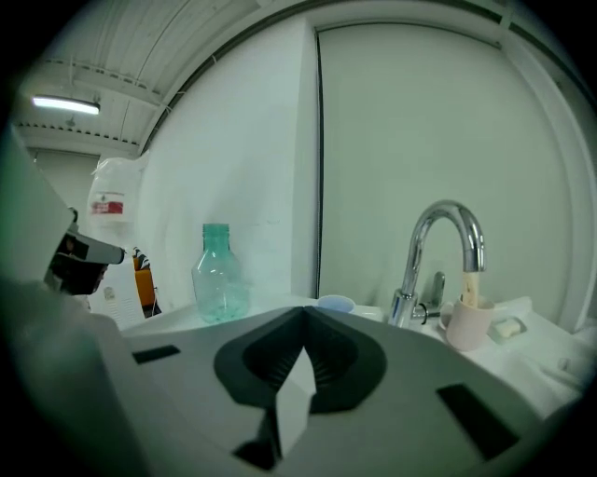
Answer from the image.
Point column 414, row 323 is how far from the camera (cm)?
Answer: About 19.5 centimetres
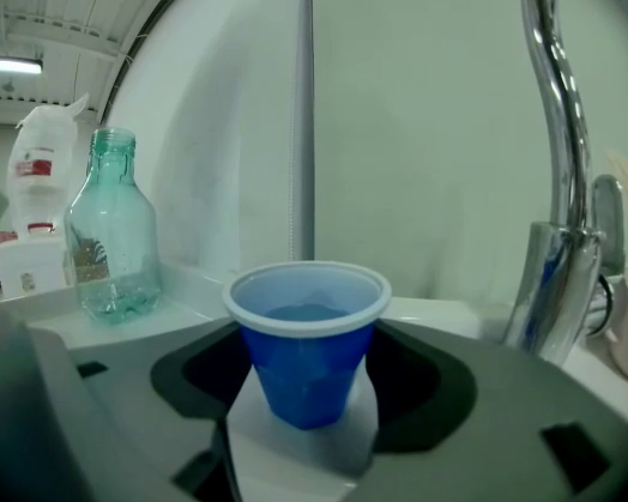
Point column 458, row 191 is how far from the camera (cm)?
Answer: About 21.0 centimetres
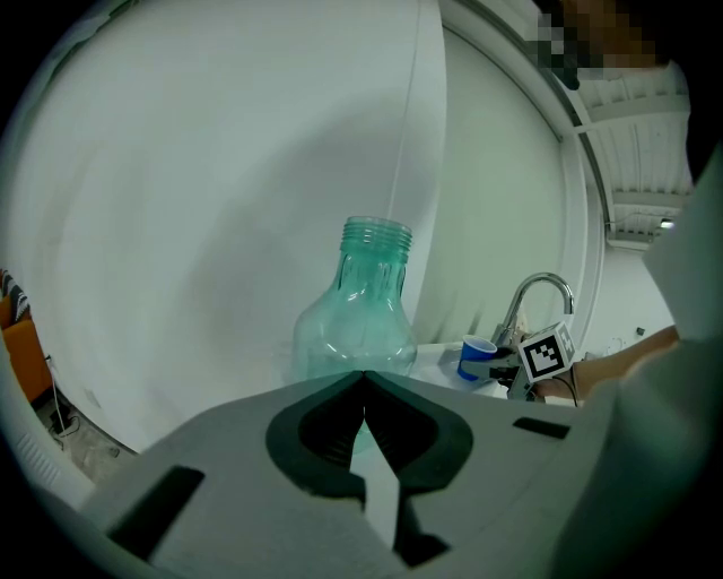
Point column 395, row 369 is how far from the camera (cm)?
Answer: About 14.8 centimetres
